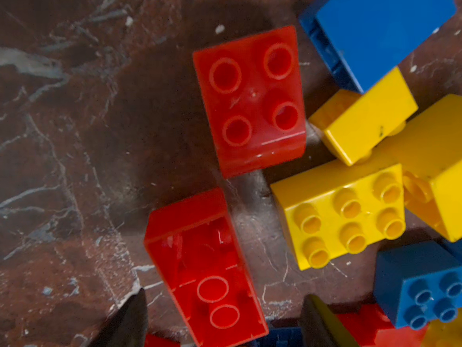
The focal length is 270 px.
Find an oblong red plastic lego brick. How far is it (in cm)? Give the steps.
Pixel: (207, 271)
Endpoints: (167, 286), (244, 261)
Span in the image = sqrt((244 - 167)^2 + (286 - 261)^2) = 81 px
Actual span: about 3.1 cm
Depth = focal length * actual span / span in the image = 270 * 3.1 / 81 = 10.3 cm
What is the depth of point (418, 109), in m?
0.116
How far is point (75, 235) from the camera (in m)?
0.116
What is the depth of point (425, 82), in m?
0.112
